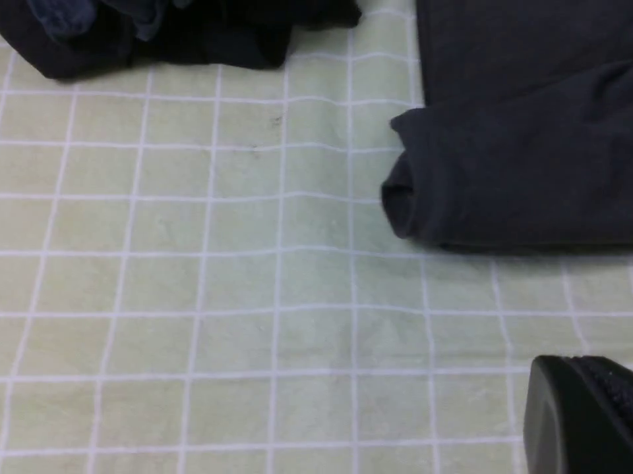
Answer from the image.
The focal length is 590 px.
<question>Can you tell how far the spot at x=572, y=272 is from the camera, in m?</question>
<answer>Depth: 0.390m.</answer>
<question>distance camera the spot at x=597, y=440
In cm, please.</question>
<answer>Close to 8.4cm.</answer>
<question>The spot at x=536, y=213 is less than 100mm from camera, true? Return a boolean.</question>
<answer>false</answer>
